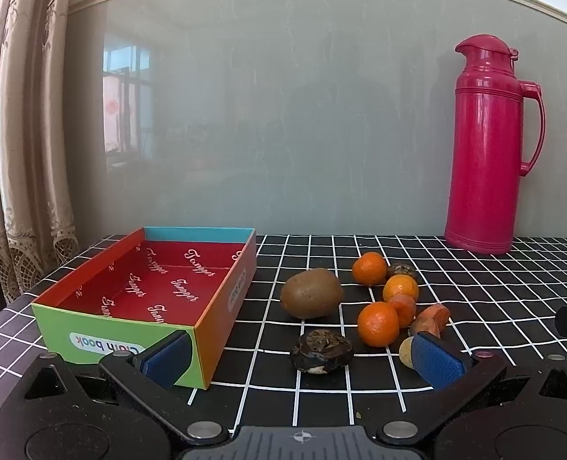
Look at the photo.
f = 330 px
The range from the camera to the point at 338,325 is 32.4 cm.
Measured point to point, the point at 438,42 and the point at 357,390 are 62.4 cm apart.
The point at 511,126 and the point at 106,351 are 63.3 cm apart.
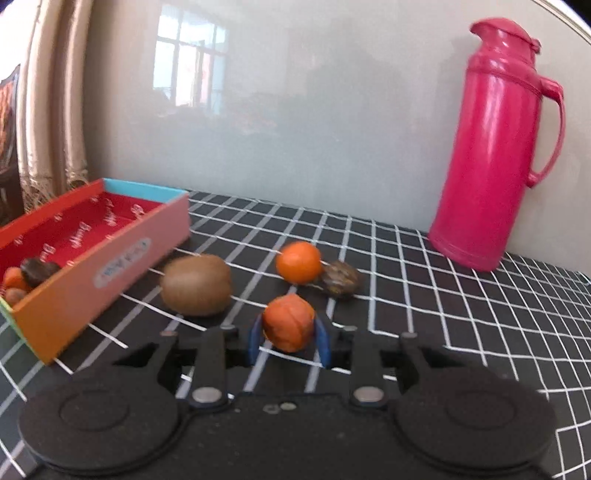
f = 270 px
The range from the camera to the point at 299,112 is 42.2 cm.
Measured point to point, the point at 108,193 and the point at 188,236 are 16.1 cm apart.
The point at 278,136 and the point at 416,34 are 30.7 cm apart.
